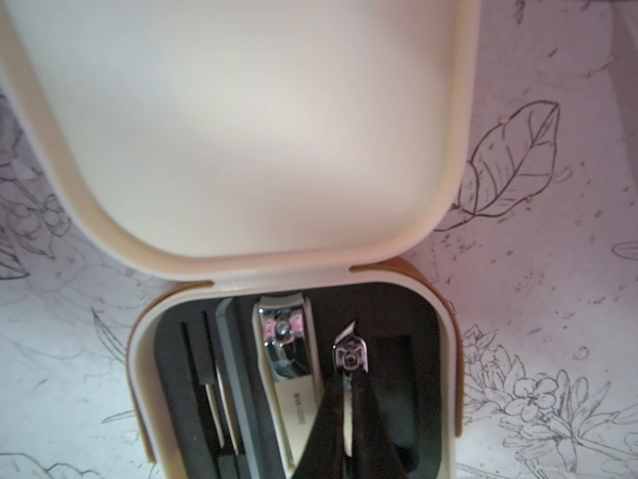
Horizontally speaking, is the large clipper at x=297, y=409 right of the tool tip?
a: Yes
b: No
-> b
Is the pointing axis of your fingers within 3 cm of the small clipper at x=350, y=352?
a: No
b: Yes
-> b
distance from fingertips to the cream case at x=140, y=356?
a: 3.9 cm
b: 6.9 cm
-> b
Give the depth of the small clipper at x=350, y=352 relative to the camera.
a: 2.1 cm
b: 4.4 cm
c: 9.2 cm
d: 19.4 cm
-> c
